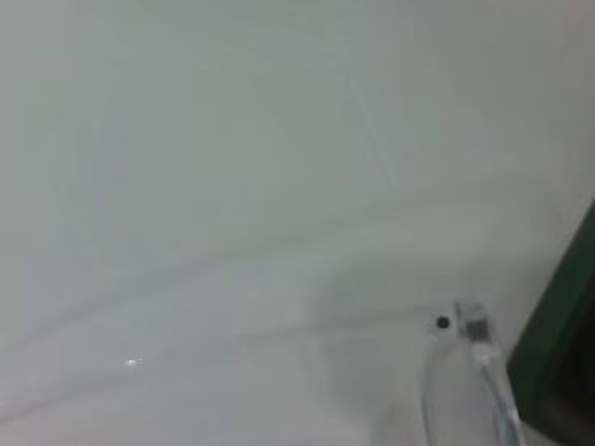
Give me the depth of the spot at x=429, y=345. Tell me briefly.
The spot at x=429, y=345 lies at roughly 0.228m from the camera.
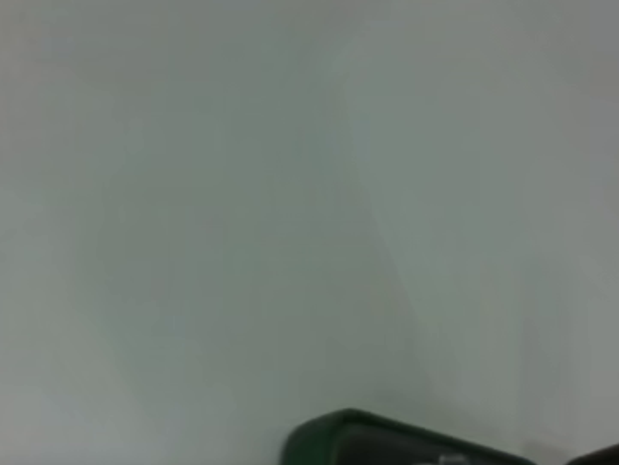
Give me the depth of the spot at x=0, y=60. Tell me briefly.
The spot at x=0, y=60 lies at roughly 0.195m from the camera.
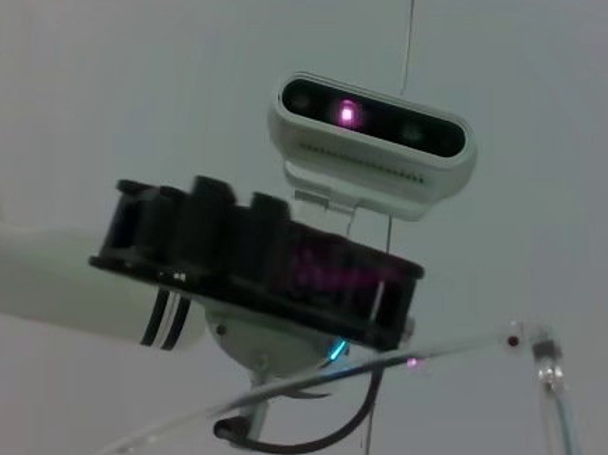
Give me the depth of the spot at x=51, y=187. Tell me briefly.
The spot at x=51, y=187 lies at roughly 0.762m from the camera.
